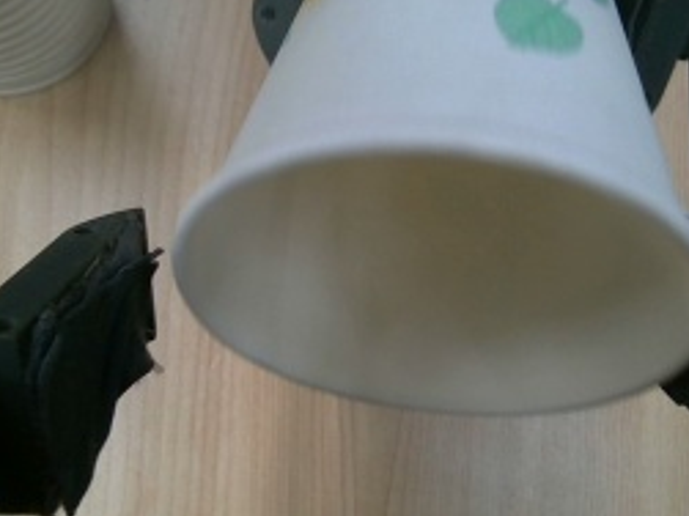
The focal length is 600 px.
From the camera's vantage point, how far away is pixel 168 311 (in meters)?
0.208

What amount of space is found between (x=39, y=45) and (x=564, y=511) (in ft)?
0.793

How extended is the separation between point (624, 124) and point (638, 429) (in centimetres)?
18.9

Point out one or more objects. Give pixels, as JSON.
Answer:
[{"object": "cup", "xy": [451, 179]}]

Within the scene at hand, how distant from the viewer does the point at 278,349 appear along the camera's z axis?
4.14 inches

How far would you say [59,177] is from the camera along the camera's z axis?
20.8 centimetres

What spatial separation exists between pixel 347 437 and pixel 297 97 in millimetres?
161

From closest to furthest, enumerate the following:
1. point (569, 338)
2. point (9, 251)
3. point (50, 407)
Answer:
point (50, 407), point (569, 338), point (9, 251)

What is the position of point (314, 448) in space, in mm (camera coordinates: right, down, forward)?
(-11, 66, 209)

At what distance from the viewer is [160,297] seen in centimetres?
20.8

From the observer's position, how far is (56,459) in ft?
0.234

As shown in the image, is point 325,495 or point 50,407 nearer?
point 50,407

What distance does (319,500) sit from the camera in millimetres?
207

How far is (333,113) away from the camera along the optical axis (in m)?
0.066

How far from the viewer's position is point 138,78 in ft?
0.707

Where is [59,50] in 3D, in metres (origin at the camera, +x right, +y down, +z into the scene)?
(-0.097, -0.071, 0.197)

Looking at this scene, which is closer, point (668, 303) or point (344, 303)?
point (668, 303)

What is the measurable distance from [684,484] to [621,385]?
0.579 feet
